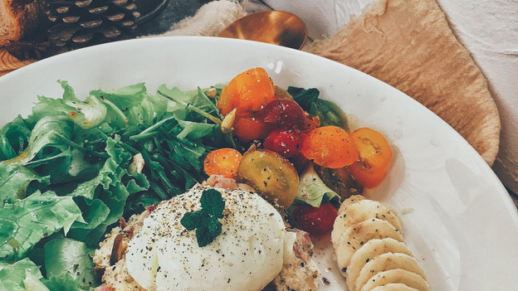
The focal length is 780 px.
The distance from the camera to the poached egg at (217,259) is 12.9 inches.
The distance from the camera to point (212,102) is 16.5 inches.
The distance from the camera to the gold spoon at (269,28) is 18.5 inches.
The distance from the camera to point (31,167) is 14.5 inches.
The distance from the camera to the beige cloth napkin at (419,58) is 16.0 inches.
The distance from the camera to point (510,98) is 15.0 inches.
